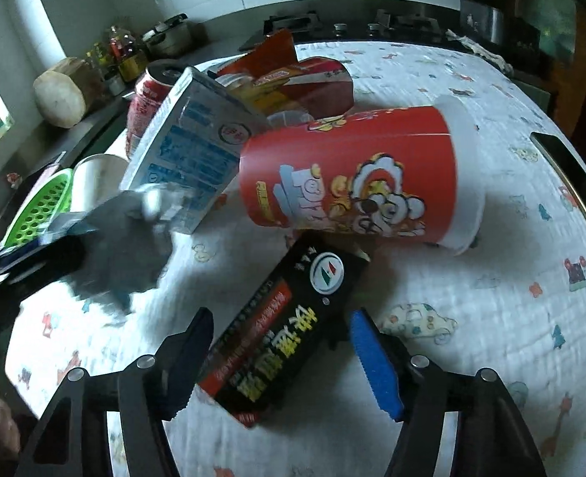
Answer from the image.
Taking depth into account, point (170, 432) and point (105, 96) are 1091 millimeters apart.
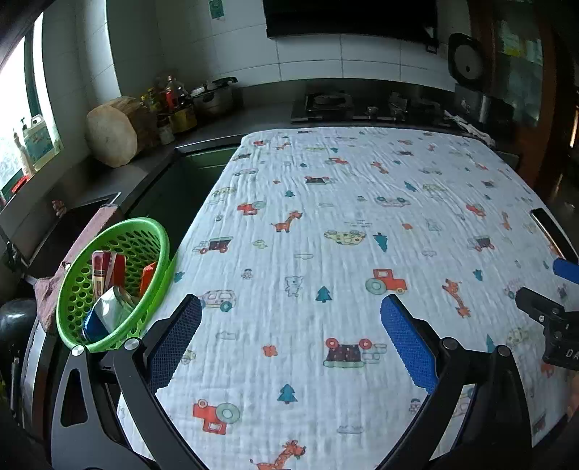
Taking depth into account, point (375, 367) and point (274, 341) are 95 millimeters apart.
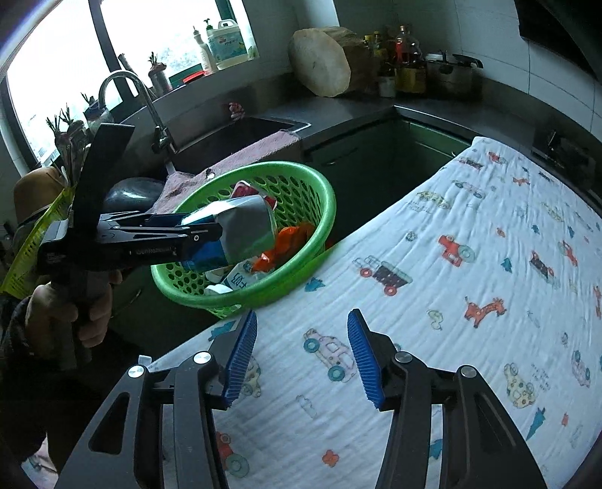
Taking depth into account, point (330, 302) and point (166, 412) are 193 millimeters apart.
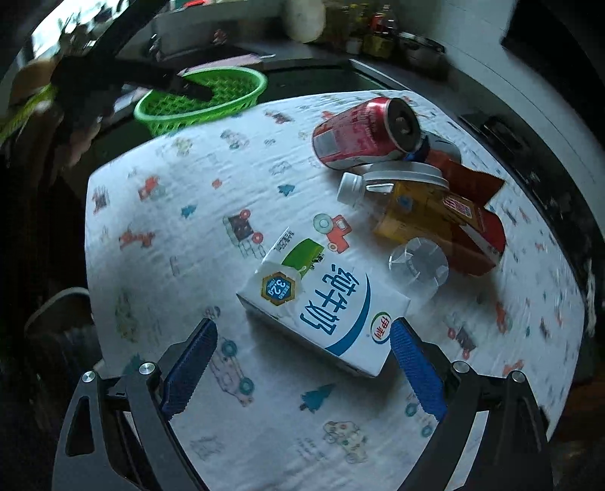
Taking depth into account, point (208, 137) and point (116, 319) are 254 millimeters apart.
